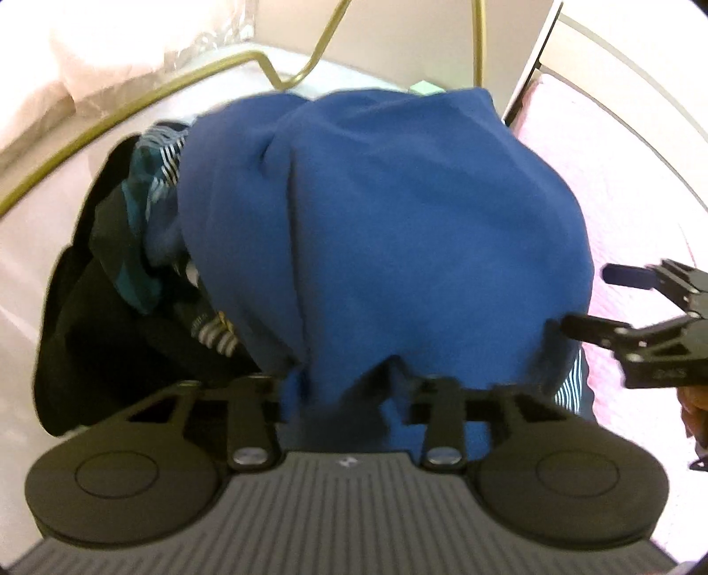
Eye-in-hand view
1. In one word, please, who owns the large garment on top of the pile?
Unknown
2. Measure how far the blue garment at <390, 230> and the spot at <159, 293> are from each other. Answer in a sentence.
Between the blue garment at <390, 230> and the spot at <159, 293>, the distance is 0.159 meters.
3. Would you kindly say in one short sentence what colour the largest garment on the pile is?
The largest garment is blue.
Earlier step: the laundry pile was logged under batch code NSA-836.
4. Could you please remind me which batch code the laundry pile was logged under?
Batch code NSA-836
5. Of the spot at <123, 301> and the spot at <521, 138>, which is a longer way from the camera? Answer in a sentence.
Checking the spot at <123, 301> against the spot at <521, 138>, the farther from the camera turns out to be the spot at <521, 138>.
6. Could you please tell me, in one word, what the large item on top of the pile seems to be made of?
Fabric
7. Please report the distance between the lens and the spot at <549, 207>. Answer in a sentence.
The camera's distance to the spot at <549, 207> comes out to 0.201 meters.
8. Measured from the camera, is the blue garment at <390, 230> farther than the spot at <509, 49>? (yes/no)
no
